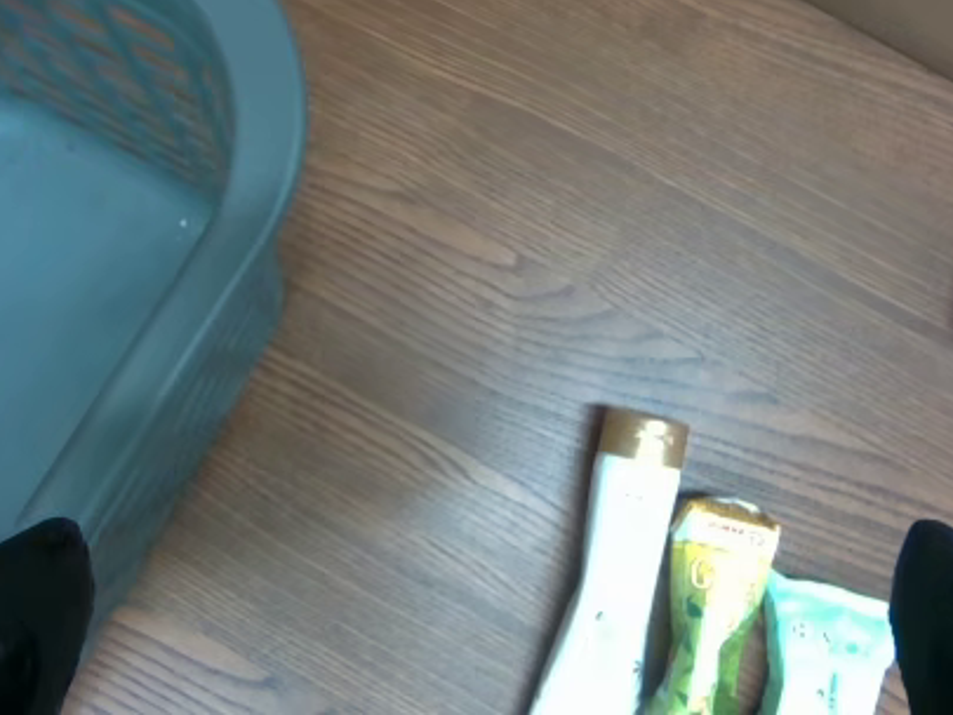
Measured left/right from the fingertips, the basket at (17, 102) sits 26.1 cm to the left.
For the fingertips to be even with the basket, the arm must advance 36.3 cm.
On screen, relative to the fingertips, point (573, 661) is lower.
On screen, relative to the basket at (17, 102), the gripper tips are lower.
